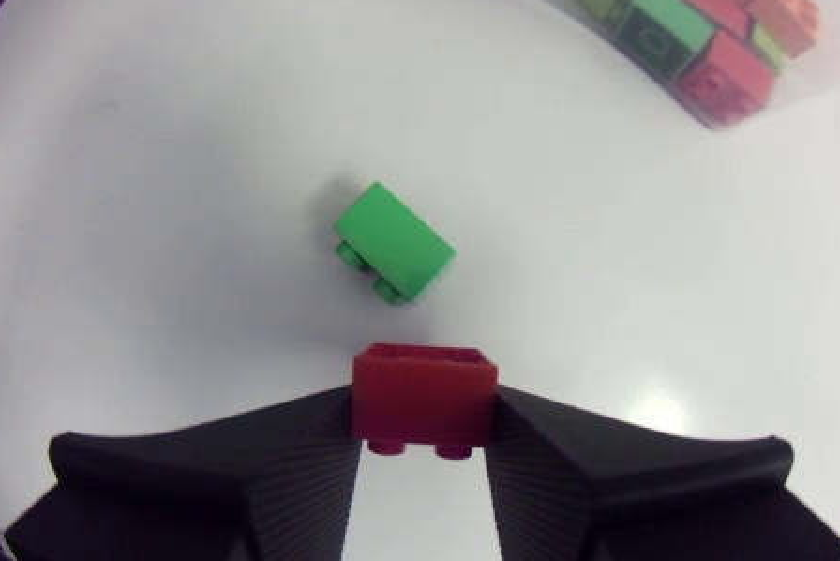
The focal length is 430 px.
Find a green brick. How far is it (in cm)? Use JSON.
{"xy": [392, 244], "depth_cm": 11.8}
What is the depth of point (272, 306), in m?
0.149
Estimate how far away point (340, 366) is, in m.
0.147
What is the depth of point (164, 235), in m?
0.154
